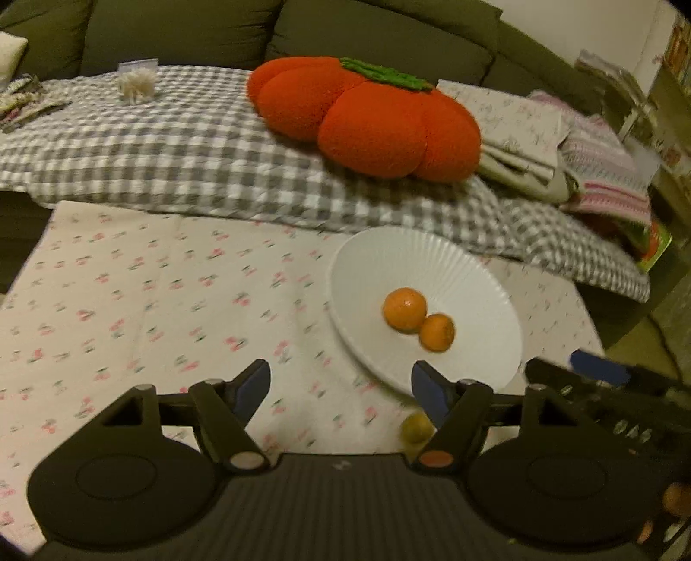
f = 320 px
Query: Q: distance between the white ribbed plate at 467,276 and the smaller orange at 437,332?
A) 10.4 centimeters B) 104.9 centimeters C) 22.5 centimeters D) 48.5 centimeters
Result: A) 10.4 centimeters
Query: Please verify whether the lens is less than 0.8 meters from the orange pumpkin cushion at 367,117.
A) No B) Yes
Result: B) Yes
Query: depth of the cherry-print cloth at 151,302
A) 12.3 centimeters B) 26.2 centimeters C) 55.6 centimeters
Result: B) 26.2 centimeters
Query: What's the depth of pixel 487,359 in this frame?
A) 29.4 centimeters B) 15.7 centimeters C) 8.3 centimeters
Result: A) 29.4 centimeters
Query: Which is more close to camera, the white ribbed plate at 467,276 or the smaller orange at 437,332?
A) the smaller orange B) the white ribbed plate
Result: A) the smaller orange
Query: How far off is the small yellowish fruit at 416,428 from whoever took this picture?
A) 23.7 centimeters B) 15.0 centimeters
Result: A) 23.7 centimeters
